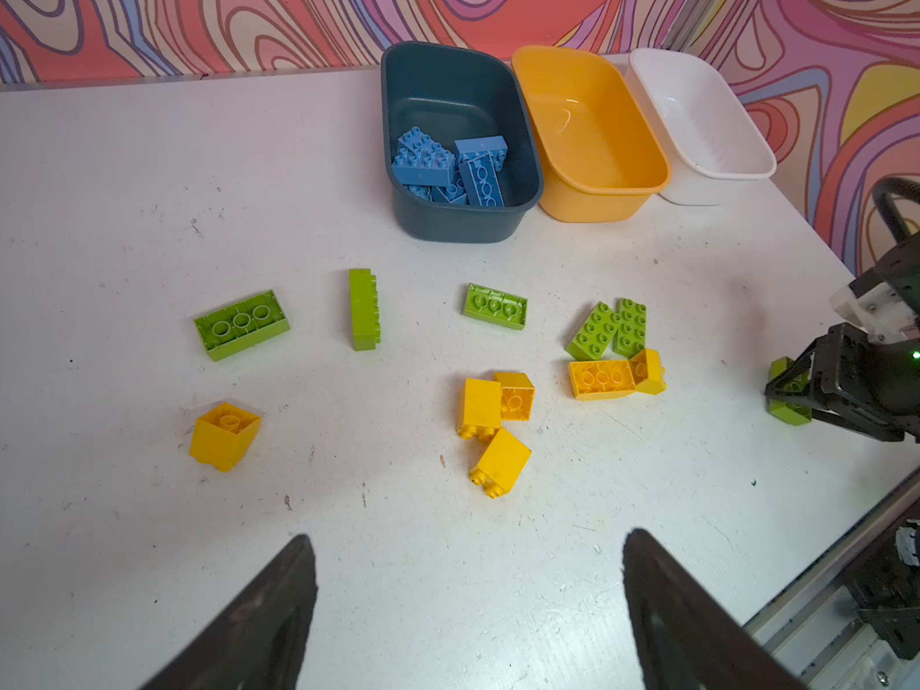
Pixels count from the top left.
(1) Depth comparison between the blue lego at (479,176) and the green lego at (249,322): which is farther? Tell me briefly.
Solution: Farther: the blue lego
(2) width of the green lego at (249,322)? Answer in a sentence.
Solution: It measures about 4.0 cm.
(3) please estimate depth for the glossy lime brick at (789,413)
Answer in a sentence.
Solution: It's 41.1 cm away.
